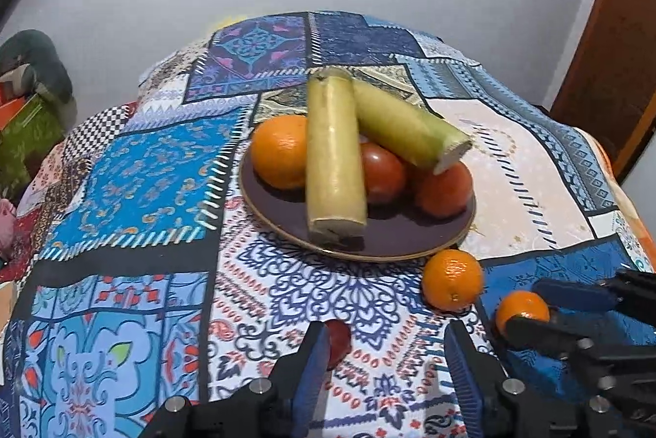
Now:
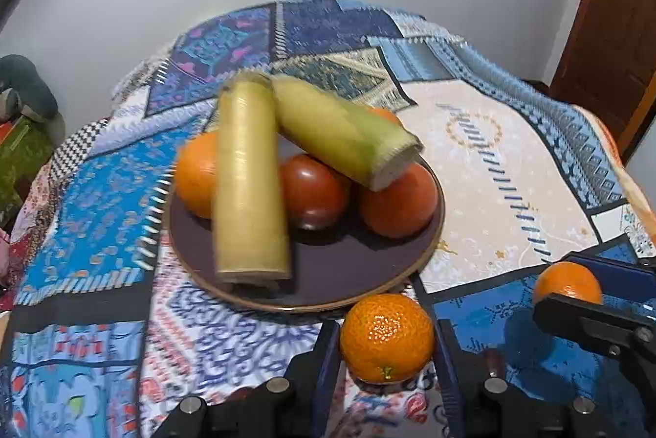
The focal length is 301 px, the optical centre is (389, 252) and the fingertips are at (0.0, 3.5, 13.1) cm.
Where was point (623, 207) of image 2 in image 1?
[615, 212]
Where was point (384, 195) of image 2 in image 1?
[437, 180]
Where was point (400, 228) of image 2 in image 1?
[445, 208]
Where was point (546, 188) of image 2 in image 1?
[552, 192]
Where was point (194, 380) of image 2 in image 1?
[269, 320]
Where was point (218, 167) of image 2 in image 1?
[312, 138]
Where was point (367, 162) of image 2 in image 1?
[434, 151]
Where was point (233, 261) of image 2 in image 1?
[328, 210]
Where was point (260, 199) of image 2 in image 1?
[349, 167]
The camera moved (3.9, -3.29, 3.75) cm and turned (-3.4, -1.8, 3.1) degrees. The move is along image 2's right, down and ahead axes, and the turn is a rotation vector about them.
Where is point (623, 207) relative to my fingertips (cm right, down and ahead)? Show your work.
Same point in image 1: (615, 212)
Lens distortion: too large to triangulate
Depth by eye: about 22.7 cm
Right of the camera: about 23.2 cm
Down from the camera: about -4.4 cm
Offset = (right, down, depth) - fingertips = (23.2, -4.4, 22.7) - (0.0, 3.5, 13.1) = (23.2, -7.9, 9.6) cm
Would the fingertips close on that exact spot? no
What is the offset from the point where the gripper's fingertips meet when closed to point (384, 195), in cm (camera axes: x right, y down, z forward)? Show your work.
Same point in image 1: (437, 180)
Lens distortion: small
Without the rotation = (437, 180) rotated by (3.4, 1.8, -3.1) degrees = (443, 158)
Shift in x = 443 - 384 = 59 px
Pixels from centre = 443 - 389 = 54 px
Depth = (focal length * move right - pixels from centre * move ahead) / shift = (301 * 3.9 - 54 * 3.75) / 59 = (1173.9 - 202.5) / 59 = 971.4 / 59 = 16.5 cm
Right of the camera = (x - centre x) * depth / focal length = (384 - 389) * 16.5 / 301 = -0.3 cm
Down from the camera = (y - centre y) * depth / focal length = (195 - 252) * 16.5 / 301 = -3.1 cm
Offset = (right, down, depth) - fingertips = (-0.3, -3.1, 16.5) - (0.0, 3.5, 13.1) = (-0.3, -6.6, 3.4) cm
Would the fingertips close on that exact spot? no
